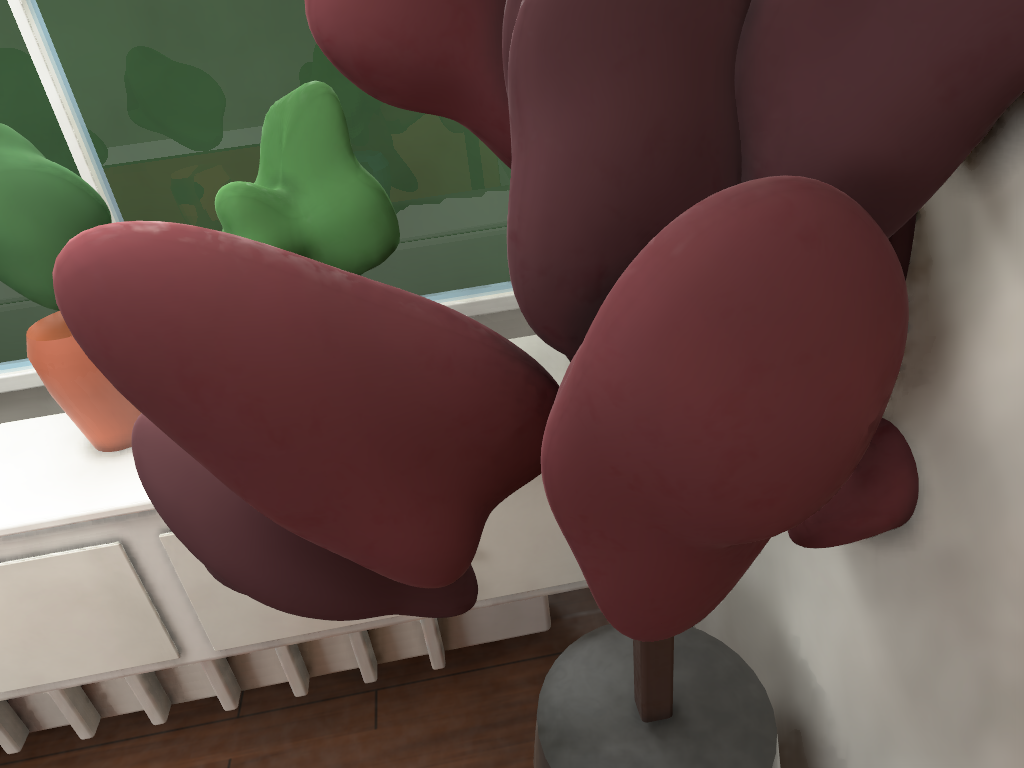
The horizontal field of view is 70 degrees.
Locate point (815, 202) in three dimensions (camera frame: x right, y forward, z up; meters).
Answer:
(0.254, 0.611, 0.152)

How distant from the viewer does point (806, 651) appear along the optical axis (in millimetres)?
1438

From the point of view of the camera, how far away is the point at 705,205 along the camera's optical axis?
2.007 feet

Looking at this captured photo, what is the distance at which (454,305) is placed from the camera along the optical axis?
92.08 inches

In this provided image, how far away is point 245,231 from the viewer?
1.29 meters

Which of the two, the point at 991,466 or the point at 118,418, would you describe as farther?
the point at 118,418

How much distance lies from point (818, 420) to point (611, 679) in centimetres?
94.0

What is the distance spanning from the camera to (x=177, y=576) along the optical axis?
163.3cm

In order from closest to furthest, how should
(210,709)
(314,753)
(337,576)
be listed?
(337,576) → (314,753) → (210,709)

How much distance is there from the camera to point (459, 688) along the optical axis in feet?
7.04

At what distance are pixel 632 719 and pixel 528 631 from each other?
0.89 metres

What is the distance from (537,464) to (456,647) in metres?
1.43

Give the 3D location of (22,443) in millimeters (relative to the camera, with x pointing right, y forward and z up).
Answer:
(-1165, 1735, -142)

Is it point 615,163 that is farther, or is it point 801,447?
point 615,163

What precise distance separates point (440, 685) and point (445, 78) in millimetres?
1812

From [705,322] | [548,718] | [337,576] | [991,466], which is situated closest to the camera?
[705,322]

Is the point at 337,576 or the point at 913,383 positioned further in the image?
the point at 337,576

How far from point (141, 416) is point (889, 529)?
106.8 cm

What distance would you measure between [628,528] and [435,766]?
1493 millimetres

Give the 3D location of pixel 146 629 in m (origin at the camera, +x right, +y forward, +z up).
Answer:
(-0.842, 1.680, -0.566)

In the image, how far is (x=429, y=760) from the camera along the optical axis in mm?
1969

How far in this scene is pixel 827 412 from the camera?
653mm

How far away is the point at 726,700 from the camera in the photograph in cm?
135.4
